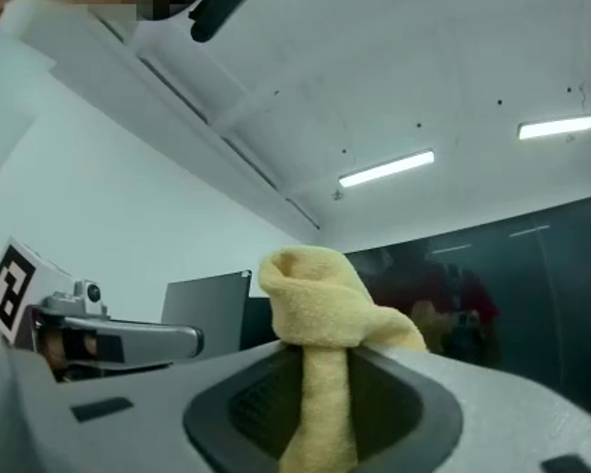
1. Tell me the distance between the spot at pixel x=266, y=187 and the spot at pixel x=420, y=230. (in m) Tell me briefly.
roughly 2.71 meters
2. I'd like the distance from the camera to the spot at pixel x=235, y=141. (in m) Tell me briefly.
Looks like 3.05 meters.
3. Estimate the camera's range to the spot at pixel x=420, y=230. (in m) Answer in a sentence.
The spot at pixel x=420, y=230 sits about 3.14 meters away.
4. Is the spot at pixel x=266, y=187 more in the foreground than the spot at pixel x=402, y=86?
no
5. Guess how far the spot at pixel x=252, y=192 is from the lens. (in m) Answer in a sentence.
It's about 3.24 meters away.
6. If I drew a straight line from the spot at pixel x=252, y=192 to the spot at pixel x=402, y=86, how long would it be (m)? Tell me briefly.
Just about 2.51 meters.
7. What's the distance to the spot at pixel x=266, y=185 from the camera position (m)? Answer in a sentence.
It's about 3.46 meters away.
